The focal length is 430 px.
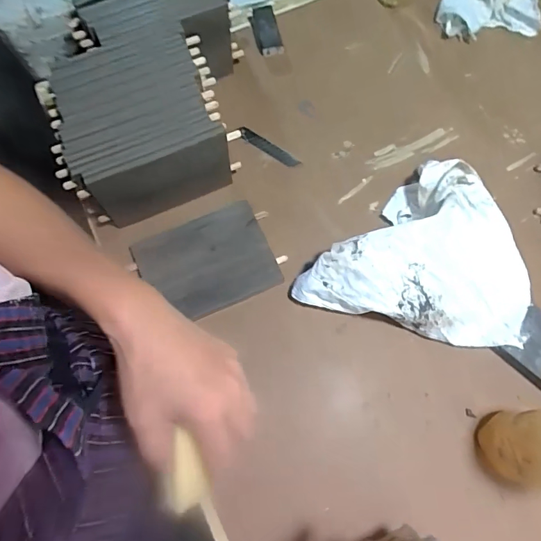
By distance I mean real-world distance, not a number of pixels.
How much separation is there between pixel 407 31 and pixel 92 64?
1.438 ft

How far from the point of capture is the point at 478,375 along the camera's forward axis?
1.616ft

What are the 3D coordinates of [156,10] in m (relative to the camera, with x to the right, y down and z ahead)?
(-0.133, -0.301, 0.503)

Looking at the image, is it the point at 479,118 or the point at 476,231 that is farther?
the point at 479,118

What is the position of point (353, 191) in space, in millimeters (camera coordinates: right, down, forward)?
(108, -102, 567)

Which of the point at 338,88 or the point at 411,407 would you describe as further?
the point at 338,88

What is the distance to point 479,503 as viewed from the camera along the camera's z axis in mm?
468

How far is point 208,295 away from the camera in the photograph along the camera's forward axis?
1.682 feet

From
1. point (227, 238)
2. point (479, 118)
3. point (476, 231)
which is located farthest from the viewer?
point (479, 118)

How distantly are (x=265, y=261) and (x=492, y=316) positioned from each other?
0.267 metres

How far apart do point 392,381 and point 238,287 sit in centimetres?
21.0

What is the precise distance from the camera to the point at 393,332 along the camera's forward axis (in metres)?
0.508

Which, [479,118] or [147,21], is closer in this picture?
[147,21]

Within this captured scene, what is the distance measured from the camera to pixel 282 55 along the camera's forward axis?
621 millimetres

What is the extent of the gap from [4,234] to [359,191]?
40.6 centimetres

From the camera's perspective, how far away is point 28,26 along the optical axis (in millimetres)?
538

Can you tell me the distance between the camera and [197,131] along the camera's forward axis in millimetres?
461

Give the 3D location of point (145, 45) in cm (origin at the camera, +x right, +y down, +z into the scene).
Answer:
(-14.1, -25.3, 48.8)

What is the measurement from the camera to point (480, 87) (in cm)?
61.9

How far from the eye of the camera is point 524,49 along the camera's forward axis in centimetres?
63.4

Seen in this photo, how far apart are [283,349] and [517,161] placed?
0.403 meters

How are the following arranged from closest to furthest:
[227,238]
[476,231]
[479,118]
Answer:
[476,231], [227,238], [479,118]

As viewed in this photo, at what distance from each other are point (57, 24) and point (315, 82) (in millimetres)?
344
